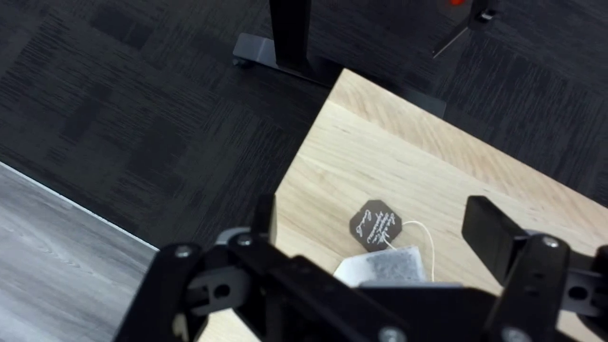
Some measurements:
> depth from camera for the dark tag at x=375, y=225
around 21.7 centimetres
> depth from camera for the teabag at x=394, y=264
around 20.6 centimetres
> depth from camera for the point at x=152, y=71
around 109.1 centimetres
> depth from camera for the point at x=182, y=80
around 109.3 centimetres
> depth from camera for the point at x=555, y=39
around 118.3 centimetres
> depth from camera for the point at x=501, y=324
around 7.3 centimetres
